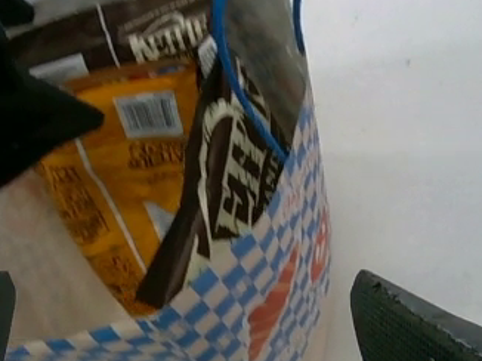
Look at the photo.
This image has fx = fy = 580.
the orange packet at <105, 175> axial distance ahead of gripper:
203 mm
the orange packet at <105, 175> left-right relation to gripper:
left
